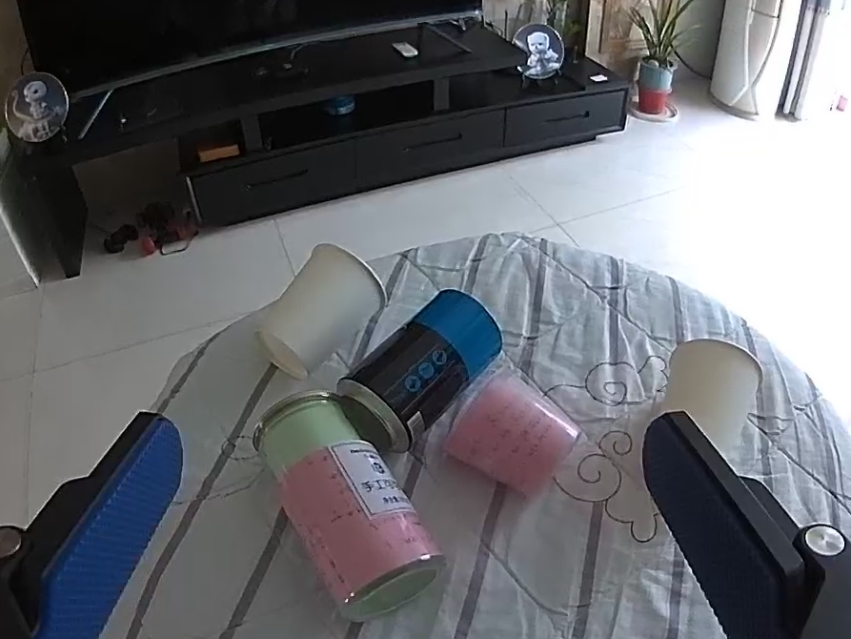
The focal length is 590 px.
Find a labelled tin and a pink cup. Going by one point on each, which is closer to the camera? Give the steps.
Labelled tin: at (349, 505), depth: about 29.6 cm
Pink cup: at (511, 435), depth: about 34.1 cm
Depths: 29.6 < 34.1
Closer to the camera: labelled tin
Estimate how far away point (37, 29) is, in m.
1.356
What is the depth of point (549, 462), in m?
0.330
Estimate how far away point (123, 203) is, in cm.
191.5
